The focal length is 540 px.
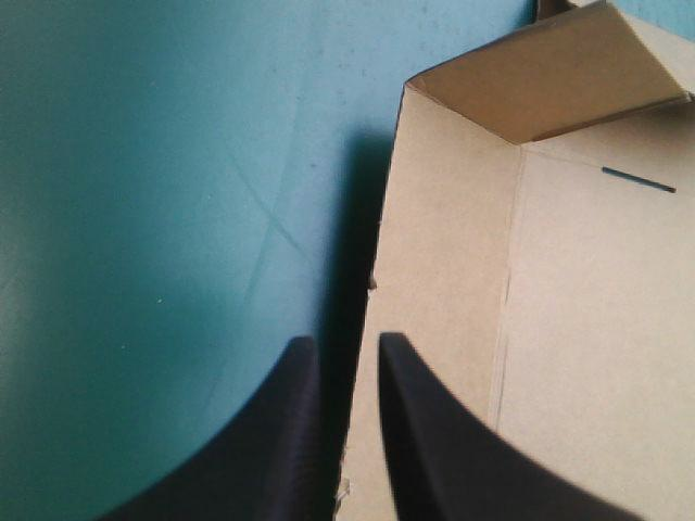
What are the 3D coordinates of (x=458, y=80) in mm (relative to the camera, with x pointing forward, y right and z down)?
(240, 51, -68)

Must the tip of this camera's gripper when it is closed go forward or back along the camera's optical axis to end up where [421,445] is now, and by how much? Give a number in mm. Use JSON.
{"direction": "back", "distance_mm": 45}

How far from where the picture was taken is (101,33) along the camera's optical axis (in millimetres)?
239

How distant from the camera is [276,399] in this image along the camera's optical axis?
0.088 meters

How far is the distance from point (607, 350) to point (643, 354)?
2.8 centimetres

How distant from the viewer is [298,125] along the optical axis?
10.49 inches

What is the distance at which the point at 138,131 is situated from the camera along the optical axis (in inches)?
9.47

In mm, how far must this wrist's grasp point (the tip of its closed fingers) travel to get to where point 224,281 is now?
140

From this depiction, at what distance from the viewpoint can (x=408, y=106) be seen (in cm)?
25.4

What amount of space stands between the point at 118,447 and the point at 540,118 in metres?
0.244

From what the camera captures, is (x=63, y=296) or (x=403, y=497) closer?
(x=403, y=497)

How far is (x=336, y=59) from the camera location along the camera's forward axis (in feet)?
0.907

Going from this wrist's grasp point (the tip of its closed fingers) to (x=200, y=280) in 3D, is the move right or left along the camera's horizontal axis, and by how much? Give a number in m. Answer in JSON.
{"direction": "left", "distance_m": 0.067}

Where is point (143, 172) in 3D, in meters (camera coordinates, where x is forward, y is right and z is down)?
(0.240, -0.089, -0.028)

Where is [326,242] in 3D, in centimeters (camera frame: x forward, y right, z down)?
(26.7, -0.9, 0.4)

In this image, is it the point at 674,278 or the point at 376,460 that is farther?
the point at 674,278

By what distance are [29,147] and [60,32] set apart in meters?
0.052

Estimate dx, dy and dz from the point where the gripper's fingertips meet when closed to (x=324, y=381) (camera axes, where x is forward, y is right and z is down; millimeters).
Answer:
(141, -11, 40)

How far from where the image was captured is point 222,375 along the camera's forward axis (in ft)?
0.803

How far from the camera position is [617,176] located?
34.0cm

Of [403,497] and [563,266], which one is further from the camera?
[563,266]

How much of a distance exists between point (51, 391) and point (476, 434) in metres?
0.202

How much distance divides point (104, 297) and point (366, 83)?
16.4 cm

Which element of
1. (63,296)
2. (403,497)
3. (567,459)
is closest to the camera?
(403,497)

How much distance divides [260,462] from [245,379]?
18.4cm

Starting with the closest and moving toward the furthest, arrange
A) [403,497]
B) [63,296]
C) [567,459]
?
[403,497]
[63,296]
[567,459]

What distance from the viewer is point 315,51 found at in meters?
0.274
